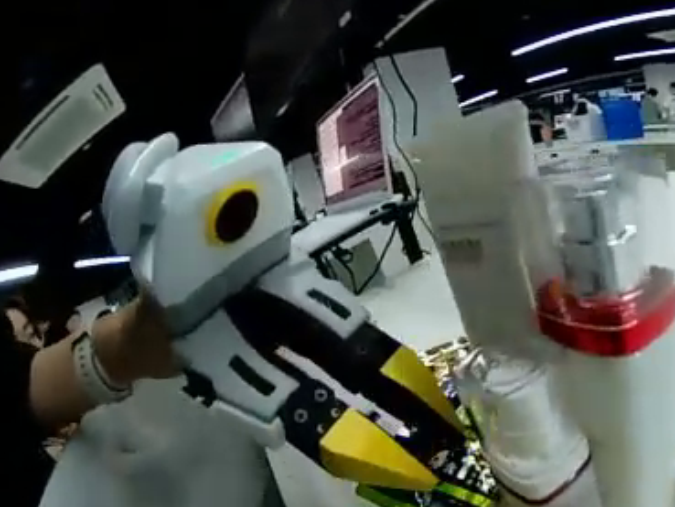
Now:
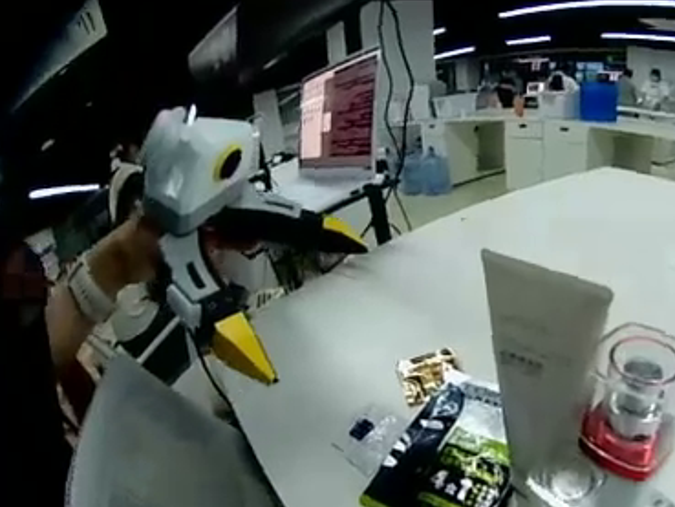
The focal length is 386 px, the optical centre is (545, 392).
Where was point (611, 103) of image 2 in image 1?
[636, 120]
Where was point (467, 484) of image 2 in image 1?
[469, 461]
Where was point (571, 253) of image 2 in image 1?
hidden
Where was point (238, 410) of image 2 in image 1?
hidden
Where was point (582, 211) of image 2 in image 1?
hidden
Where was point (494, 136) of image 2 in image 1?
hidden
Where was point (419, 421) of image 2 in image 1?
hidden
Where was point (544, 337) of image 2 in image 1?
[473, 202]
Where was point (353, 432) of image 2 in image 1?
hidden
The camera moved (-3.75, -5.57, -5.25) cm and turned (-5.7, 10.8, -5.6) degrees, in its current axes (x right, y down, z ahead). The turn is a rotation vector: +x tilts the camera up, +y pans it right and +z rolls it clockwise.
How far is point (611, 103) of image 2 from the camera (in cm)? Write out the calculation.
Match in image 1: (636, 120)
Lens distortion: too large to triangulate
Depth ≈ 223.9 cm
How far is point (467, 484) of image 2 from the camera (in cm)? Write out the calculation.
Match in image 1: (469, 461)
Lens distortion: small
With the camera's turn undone = (469, 461) rotated by (5.7, -10.8, 5.6) degrees = (386, 413)
Parallax in x = 386 - 467 = -81 px
Pixels from centre = 386 - 545 = -159 px
Depth = (focal length * move right - pixels from centre * move ahead) / parallax = (386 * (-3.75) - (-159) * (-5.25)) / (-81) = (-1447.5 - 834.75) / (-81) = -2282.25 / (-81) = 28.2 cm
